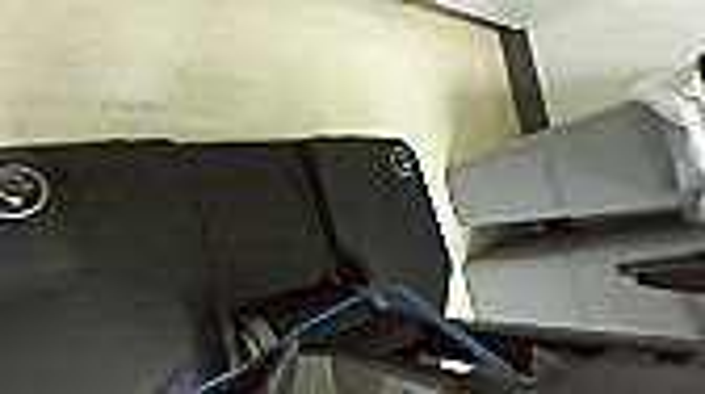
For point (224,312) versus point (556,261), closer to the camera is point (224,312).
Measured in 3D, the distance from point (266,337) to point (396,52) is 101 centimetres.
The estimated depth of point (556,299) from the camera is 98 centimetres.
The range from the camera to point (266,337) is 40 centimetres.
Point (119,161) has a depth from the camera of 45 centimetres.
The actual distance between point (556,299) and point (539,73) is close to 86 centimetres.
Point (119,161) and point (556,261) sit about 97 centimetres from each other.
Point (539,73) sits 141 centimetres from the camera.
